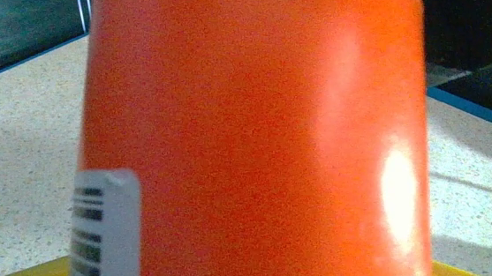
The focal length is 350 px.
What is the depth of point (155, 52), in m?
0.049
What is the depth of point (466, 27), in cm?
9.0
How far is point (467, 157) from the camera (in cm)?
48.7
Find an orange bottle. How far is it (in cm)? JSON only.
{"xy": [253, 99], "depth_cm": 4.6}
